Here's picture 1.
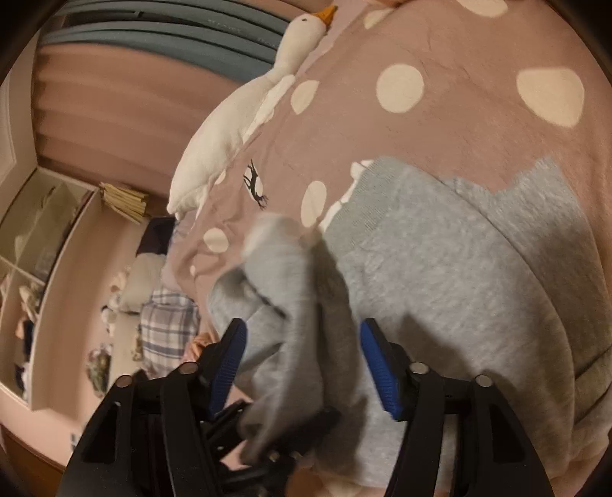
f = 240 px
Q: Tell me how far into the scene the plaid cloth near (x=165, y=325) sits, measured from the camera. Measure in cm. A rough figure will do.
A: 90
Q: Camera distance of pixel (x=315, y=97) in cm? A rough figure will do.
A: 31
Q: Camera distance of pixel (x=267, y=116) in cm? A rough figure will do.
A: 44
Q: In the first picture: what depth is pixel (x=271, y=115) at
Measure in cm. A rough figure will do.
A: 42
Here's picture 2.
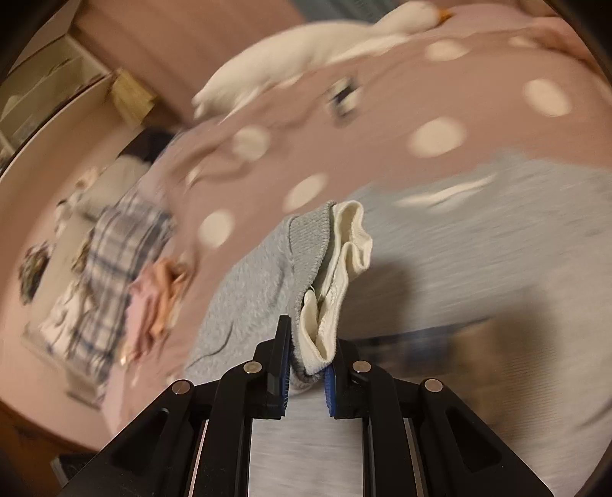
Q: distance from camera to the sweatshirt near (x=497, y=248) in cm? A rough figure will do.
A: 13
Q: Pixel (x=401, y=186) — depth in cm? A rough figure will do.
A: 23
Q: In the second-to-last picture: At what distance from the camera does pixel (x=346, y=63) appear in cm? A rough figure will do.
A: 26
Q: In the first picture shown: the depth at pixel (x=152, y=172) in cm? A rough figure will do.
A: 126
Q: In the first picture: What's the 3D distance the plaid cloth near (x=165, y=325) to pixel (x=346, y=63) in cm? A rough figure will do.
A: 112
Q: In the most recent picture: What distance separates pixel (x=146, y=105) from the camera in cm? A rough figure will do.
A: 94
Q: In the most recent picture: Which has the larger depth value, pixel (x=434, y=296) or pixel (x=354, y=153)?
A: pixel (x=354, y=153)
